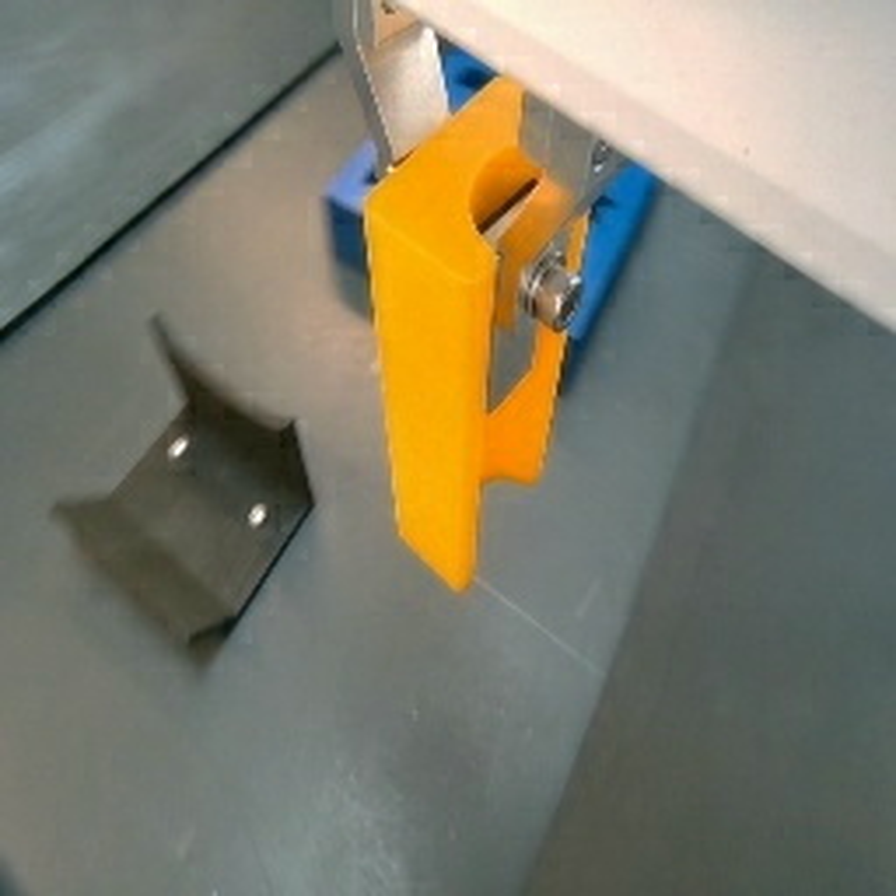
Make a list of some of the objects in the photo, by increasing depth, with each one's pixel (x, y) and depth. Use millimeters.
- black metal bracket: [208, 509], 371 mm
- blue plastic block: [617, 218], 443 mm

